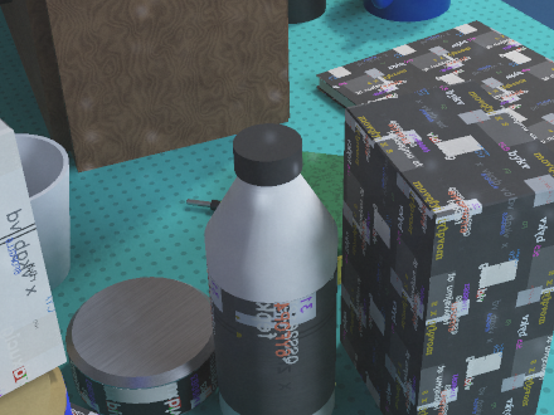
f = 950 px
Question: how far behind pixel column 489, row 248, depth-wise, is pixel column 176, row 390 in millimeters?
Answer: ~82 mm

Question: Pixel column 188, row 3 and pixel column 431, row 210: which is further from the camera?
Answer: Pixel column 188, row 3

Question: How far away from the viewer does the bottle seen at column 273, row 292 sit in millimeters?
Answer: ~422 mm

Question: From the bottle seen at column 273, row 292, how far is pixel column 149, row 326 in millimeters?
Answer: ~109 mm

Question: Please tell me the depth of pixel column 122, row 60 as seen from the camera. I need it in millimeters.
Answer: ~646 mm

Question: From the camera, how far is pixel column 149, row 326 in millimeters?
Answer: ~504 mm

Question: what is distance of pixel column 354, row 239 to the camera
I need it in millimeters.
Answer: ~478 mm

